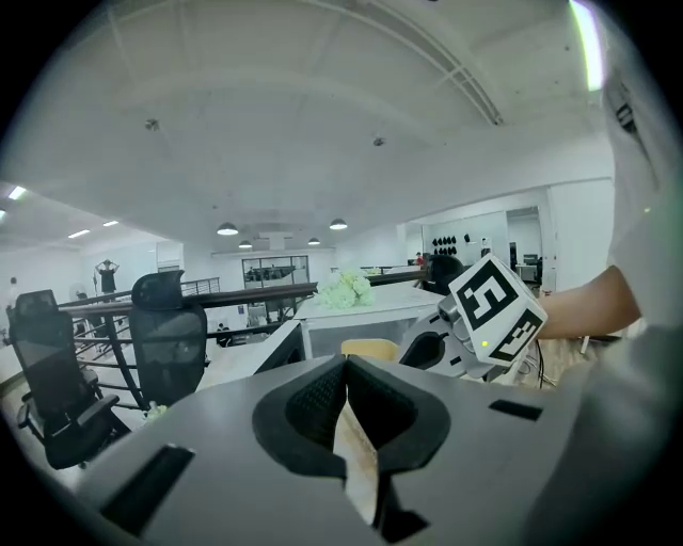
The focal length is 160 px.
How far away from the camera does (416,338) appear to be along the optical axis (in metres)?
0.21

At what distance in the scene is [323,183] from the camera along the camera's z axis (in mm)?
4059

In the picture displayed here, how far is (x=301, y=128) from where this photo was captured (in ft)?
7.35

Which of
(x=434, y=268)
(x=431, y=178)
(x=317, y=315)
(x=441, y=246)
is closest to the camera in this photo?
(x=317, y=315)

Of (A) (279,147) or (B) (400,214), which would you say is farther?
(B) (400,214)

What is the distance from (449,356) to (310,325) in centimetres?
28.3

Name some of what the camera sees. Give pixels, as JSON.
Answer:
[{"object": "container", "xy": [367, 348]}]

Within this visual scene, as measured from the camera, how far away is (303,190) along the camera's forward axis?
13.921 ft

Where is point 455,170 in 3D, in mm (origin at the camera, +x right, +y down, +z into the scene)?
(2293, -2166, 2608)

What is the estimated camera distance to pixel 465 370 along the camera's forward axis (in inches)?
5.21

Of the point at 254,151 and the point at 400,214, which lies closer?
the point at 254,151

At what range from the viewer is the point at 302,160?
3091 mm

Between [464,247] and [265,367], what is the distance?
562.7 centimetres

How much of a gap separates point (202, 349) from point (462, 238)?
5.82m

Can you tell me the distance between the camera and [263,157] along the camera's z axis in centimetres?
274.7

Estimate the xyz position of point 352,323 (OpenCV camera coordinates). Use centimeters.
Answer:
(2.0, 11.6, 36.9)

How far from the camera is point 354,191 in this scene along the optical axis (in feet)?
14.98

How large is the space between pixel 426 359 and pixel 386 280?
103.7cm
